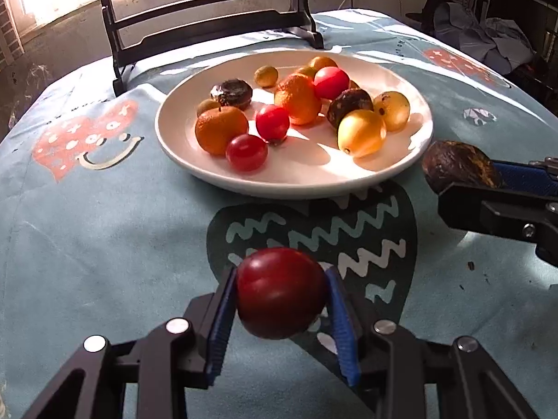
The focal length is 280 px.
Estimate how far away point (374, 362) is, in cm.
6.7
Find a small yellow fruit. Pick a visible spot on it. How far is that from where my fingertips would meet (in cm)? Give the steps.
Where the fingertips would meet: pixel (279, 274), depth ≈ 13.1 cm
Small yellow fruit: pixel (363, 132), depth ≈ 19.9 cm
Forward = object depth − fingertip depth = 19.9 − 13.1 = 6.8 cm
Right of the fingertips ≈ 6.2 cm
Down from the fingertips ≈ -8.6 cm
Distance = √(forward² + right² + down²) = √(6.8² + 6.2² + (-8.6)²) = 12.6 cm
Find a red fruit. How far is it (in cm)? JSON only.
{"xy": [281, 286], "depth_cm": 10.0}
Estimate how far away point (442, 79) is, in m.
0.321
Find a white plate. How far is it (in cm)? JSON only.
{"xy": [307, 167], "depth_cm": 21.8}
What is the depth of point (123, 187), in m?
0.220
